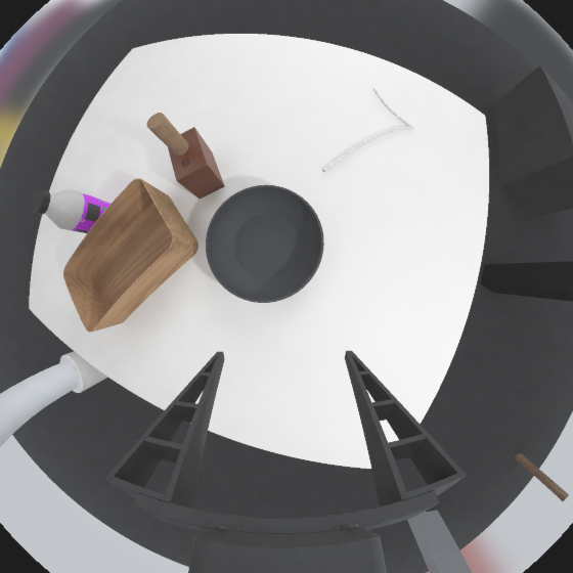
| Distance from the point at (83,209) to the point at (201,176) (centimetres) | 17.8 |
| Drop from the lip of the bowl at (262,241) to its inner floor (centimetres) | 3.5 |
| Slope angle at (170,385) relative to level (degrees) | 0 |
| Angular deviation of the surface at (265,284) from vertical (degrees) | 54 |
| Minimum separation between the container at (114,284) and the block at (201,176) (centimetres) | 3.7 |
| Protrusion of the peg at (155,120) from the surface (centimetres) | 6.7 |
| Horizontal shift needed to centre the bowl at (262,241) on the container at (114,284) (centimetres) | 21.6 |
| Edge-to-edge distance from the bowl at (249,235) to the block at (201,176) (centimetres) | 3.8 |
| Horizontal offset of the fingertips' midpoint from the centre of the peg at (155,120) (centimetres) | 24.8 |
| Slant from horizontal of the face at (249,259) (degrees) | 0 |
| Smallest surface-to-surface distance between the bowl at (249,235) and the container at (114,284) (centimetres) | 2.7 |
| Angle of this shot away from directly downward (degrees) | 3 |
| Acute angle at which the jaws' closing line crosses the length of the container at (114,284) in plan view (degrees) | 36 |
